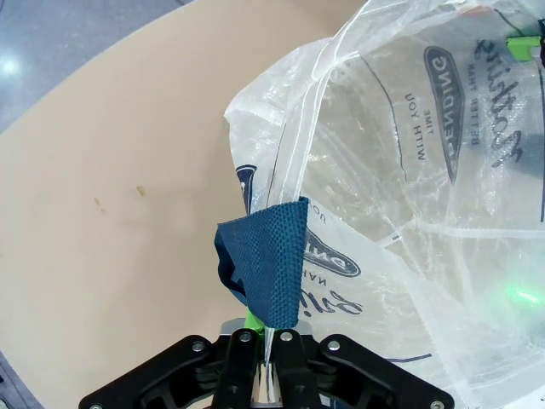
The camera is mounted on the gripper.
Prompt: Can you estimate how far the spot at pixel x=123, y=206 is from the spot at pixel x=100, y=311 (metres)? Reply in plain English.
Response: The actual distance between the spot at pixel x=100, y=311 and the spot at pixel x=123, y=206 is close to 0.138 metres.

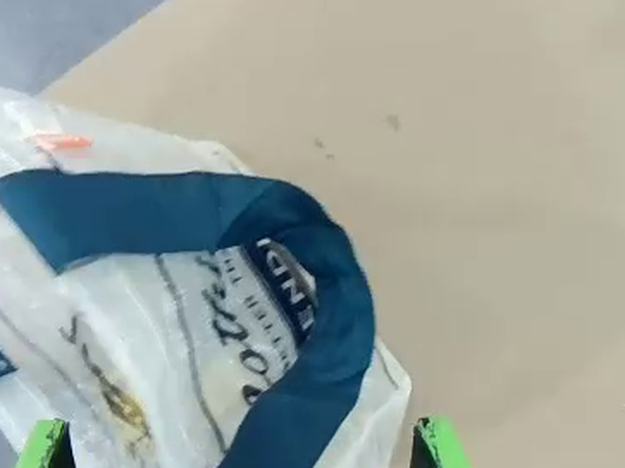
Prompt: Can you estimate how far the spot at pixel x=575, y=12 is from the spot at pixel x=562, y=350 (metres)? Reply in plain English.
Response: The actual distance between the spot at pixel x=562, y=350 and the spot at pixel x=575, y=12 is close to 0.267 metres.

